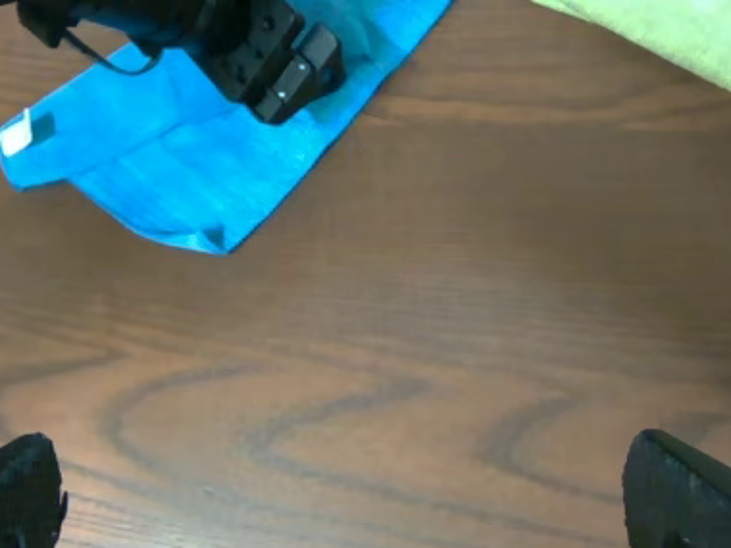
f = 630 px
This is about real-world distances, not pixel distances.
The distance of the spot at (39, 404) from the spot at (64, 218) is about 5 inches.
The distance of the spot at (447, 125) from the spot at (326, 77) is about 4 inches.
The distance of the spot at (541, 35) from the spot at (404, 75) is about 4 inches.
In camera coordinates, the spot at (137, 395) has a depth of 15 inches.
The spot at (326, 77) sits 15 inches from the camera.
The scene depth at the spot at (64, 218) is 18 inches.
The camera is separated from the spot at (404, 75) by 18 inches.
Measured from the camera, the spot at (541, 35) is 18 inches away.
